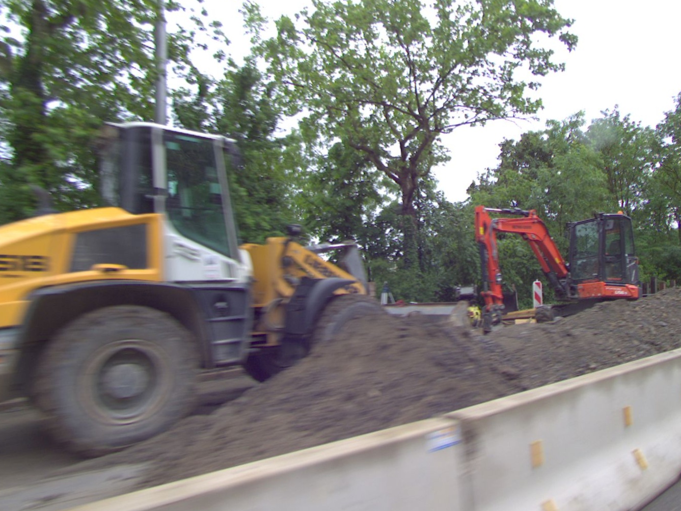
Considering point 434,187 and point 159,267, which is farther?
point 434,187

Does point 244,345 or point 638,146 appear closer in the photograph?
point 244,345

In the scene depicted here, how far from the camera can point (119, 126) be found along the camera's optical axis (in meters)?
5.46

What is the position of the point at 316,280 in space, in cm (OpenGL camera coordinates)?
(-28, -29, -606)

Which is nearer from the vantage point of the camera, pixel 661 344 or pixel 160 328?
pixel 160 328

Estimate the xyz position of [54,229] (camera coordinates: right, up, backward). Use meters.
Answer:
(-2.55, 0.22, -4.78)

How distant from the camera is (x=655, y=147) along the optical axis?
1443 inches

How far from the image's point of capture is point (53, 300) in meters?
4.80

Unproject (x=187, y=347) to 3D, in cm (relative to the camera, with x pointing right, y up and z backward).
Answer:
(-161, -95, -550)

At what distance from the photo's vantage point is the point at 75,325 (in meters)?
4.47

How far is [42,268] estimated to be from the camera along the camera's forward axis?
469 centimetres

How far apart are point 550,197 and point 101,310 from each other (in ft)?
64.6

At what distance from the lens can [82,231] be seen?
4954 mm

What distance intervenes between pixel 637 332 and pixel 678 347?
494 mm

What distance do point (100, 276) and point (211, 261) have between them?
40.7 inches

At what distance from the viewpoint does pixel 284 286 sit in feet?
20.7

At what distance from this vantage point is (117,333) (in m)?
4.55

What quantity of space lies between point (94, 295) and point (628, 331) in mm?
5591

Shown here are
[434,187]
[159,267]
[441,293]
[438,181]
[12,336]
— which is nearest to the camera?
[12,336]

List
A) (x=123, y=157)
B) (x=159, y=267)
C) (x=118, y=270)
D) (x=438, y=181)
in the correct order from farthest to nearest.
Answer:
(x=438, y=181)
(x=123, y=157)
(x=159, y=267)
(x=118, y=270)

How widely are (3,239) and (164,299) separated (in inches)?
56.7

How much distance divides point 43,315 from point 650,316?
7333 mm

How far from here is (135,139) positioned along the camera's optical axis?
535 cm
